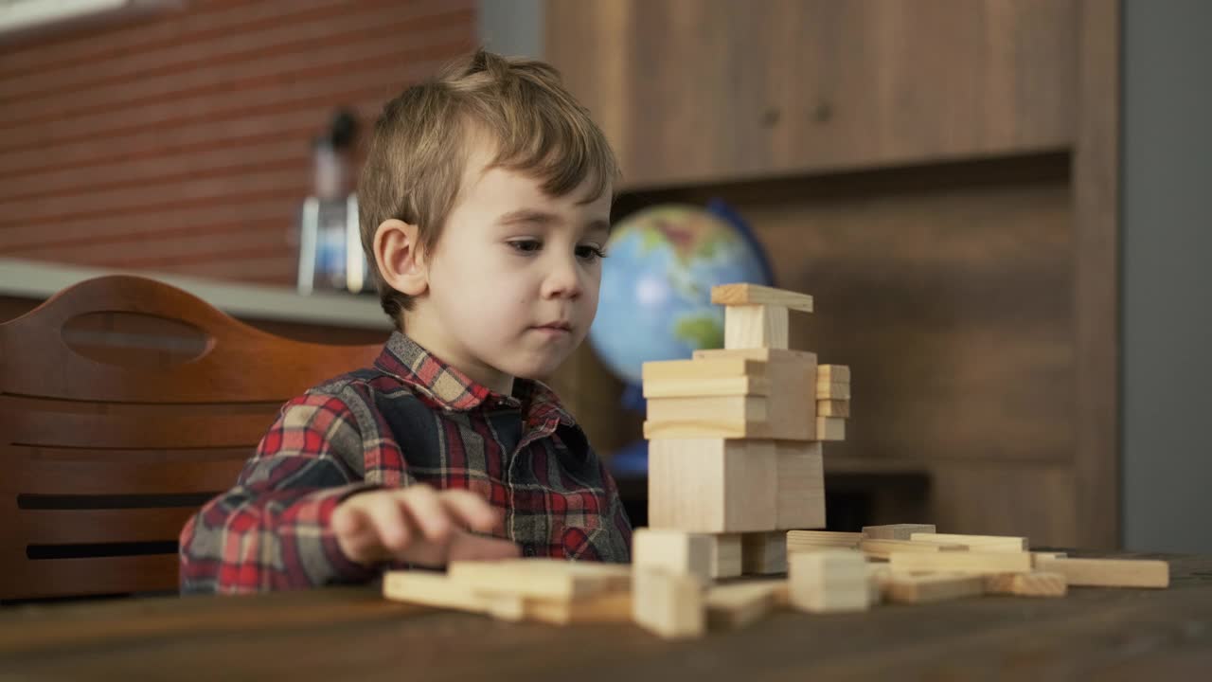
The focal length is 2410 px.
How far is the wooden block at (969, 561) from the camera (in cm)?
116.9
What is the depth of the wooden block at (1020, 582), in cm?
115.1
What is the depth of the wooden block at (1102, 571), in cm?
119.2
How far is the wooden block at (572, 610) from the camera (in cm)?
103.1
